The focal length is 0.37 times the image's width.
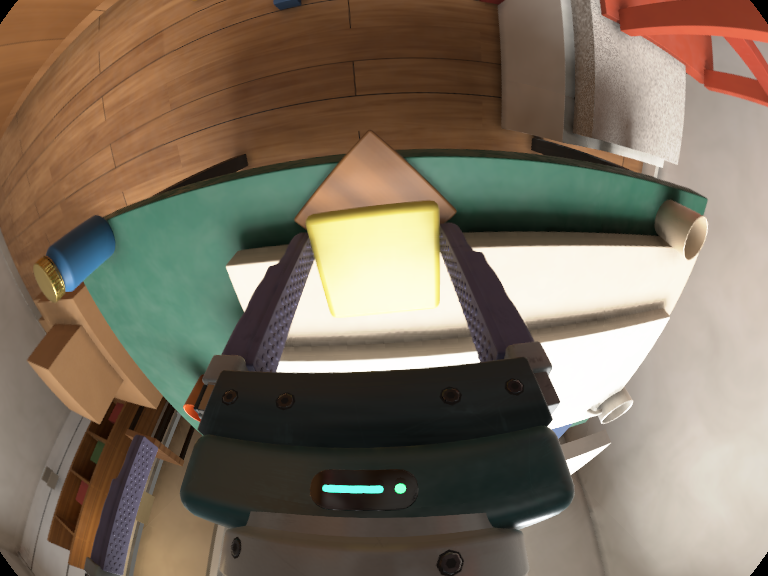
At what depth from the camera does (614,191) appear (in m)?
0.25

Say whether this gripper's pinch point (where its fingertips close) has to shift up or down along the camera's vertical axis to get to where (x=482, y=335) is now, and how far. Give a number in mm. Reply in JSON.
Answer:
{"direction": "down", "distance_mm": 46}

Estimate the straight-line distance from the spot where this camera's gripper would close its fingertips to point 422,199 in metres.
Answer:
0.12

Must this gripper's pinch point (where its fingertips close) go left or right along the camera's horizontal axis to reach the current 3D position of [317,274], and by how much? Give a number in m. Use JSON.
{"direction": "left", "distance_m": 0.061}

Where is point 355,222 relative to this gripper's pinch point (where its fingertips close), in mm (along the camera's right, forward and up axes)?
(-11, -16, 7)

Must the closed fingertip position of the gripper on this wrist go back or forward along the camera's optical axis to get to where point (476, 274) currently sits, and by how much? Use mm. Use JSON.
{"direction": "back", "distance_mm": 54}

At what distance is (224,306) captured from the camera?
0.34 meters

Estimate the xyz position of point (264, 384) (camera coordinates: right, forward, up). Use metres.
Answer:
(-0.029, 0.061, -0.023)

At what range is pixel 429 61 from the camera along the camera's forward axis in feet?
2.38

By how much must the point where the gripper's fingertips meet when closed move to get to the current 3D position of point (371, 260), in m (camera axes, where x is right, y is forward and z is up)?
(-0.002, -0.002, -0.013)

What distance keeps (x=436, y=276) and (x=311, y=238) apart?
3.10 inches

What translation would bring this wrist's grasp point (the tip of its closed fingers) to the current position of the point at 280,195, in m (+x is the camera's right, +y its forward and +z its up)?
(-0.100, 0.096, 0.065)

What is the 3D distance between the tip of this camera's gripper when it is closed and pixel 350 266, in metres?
0.02

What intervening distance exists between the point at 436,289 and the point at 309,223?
8.8 cm

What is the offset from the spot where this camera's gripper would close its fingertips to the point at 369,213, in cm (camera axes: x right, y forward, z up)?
(-0.3, -1.8, 1.1)

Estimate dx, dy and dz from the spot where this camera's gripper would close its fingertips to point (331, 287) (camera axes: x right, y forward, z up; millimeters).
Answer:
(-28, 9, -29)

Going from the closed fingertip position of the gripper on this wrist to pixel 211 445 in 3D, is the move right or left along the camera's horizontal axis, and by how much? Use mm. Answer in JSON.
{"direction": "left", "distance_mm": 32}

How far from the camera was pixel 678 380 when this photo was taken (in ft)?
2.41

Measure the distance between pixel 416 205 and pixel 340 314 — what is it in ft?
0.29

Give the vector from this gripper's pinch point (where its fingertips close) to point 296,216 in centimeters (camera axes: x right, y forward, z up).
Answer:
(-8.4, 10.6, 4.4)
